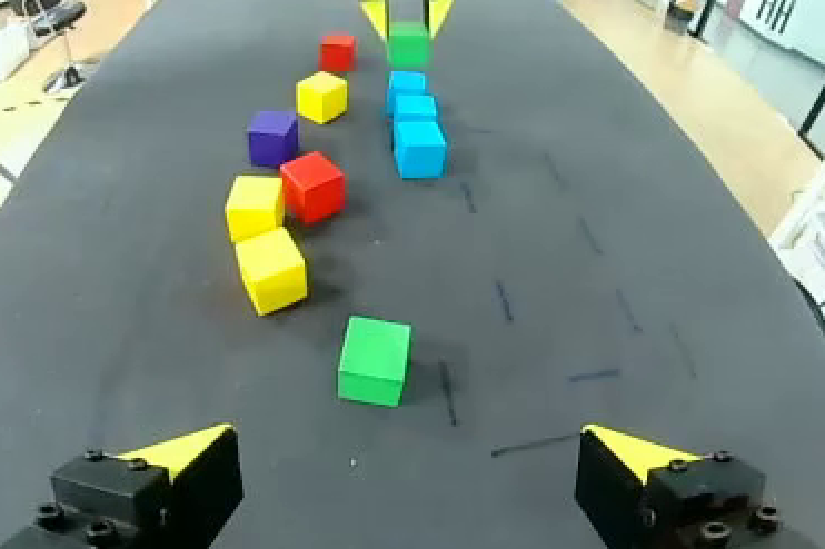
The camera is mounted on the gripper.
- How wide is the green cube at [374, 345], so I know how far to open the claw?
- roughly 0.030 meters
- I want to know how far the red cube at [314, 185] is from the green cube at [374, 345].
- roughly 0.116 meters
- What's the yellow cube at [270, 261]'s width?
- roughly 0.032 meters
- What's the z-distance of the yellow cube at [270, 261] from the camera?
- roughly 0.234 meters
